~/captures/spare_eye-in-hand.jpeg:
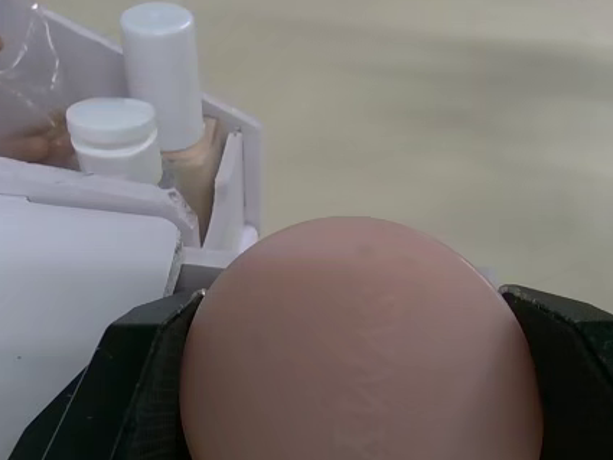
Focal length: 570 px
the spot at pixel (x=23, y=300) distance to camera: 0.099 m
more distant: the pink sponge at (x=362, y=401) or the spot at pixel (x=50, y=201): the spot at pixel (x=50, y=201)
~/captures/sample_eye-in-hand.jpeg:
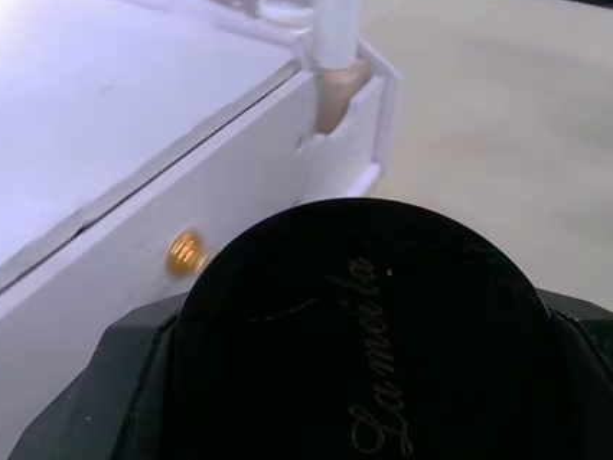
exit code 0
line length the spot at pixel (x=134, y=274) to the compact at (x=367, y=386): 0.080 m
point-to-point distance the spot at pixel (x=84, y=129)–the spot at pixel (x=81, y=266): 0.045 m
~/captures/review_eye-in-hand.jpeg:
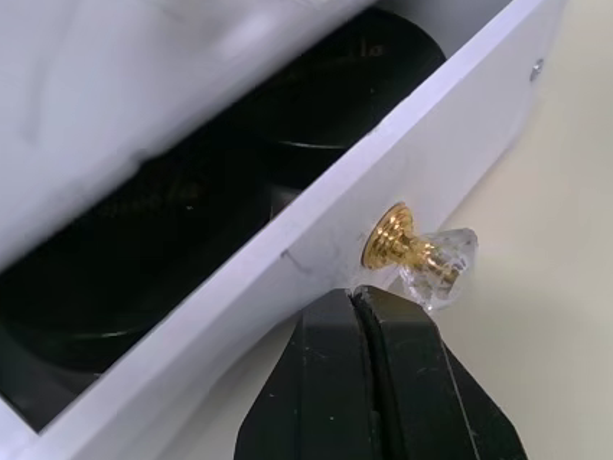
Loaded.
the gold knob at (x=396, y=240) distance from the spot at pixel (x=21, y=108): 0.063 m
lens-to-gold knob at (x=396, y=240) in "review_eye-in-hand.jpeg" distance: 0.101 m
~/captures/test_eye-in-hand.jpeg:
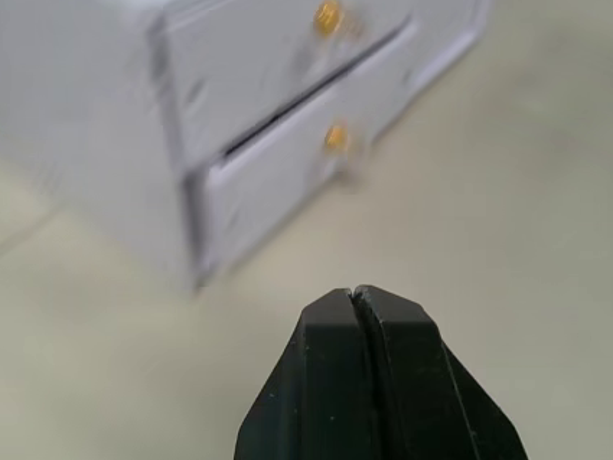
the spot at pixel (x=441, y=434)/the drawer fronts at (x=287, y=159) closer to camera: the spot at pixel (x=441, y=434)
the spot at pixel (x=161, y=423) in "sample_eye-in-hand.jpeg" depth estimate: 0.072 m
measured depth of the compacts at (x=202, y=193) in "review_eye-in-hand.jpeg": 0.102 m
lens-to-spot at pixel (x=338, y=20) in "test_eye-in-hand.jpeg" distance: 0.210 m
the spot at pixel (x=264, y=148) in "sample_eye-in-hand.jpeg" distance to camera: 0.175 m
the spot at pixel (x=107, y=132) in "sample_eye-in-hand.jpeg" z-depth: 0.147 m
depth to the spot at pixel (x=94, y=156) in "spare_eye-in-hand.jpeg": 0.147 m
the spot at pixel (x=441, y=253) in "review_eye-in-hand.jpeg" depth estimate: 0.099 m
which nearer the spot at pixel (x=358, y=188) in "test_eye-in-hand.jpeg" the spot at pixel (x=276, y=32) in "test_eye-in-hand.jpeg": the spot at pixel (x=276, y=32) in "test_eye-in-hand.jpeg"
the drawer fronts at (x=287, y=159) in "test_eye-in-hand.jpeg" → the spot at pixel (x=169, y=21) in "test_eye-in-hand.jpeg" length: 0.091 m
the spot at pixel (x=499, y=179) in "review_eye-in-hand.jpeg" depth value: 0.167 m
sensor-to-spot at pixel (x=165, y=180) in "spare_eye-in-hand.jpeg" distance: 0.169 m
